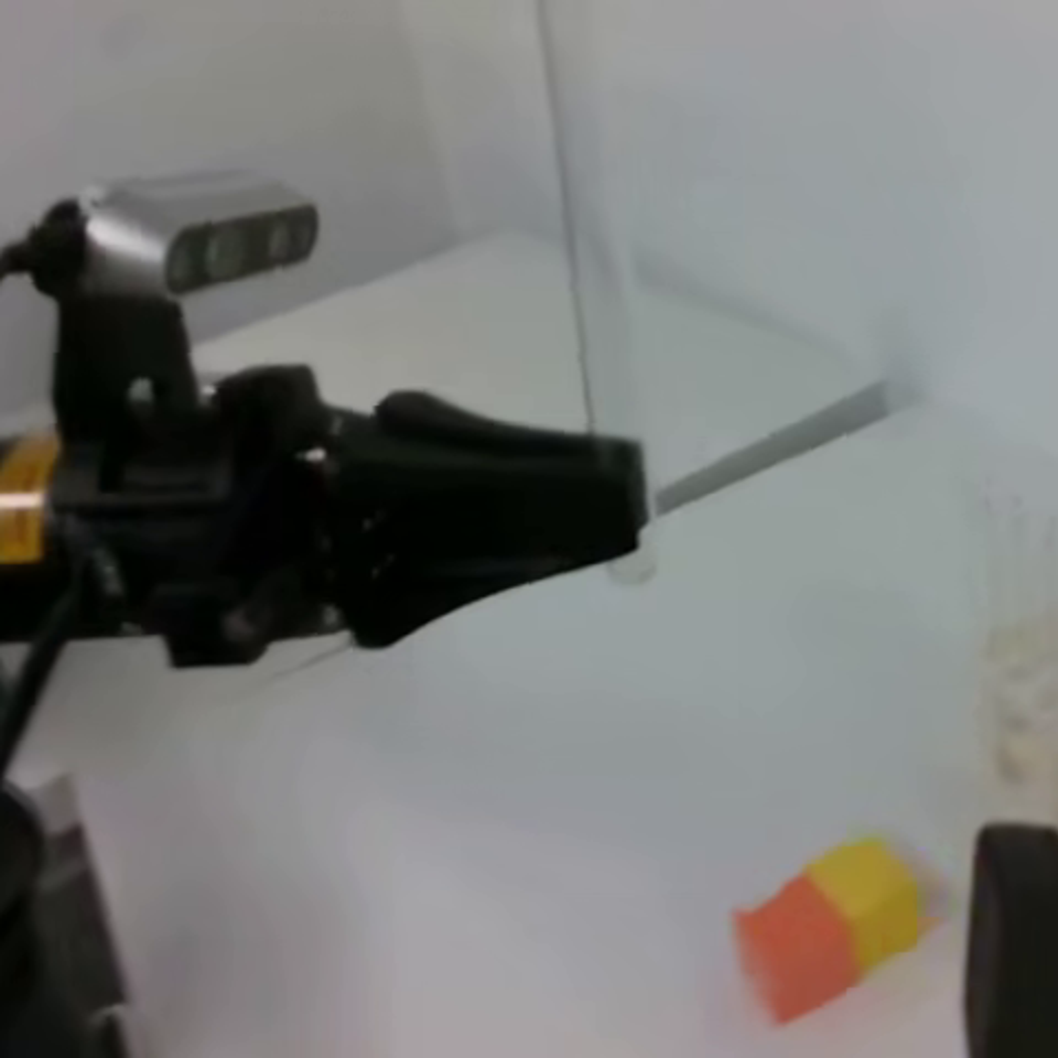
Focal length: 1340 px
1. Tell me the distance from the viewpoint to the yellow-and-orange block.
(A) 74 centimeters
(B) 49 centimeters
(B)
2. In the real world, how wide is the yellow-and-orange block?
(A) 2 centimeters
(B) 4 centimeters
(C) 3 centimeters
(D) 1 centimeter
(B)
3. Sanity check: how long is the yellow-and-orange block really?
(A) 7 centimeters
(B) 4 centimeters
(A)
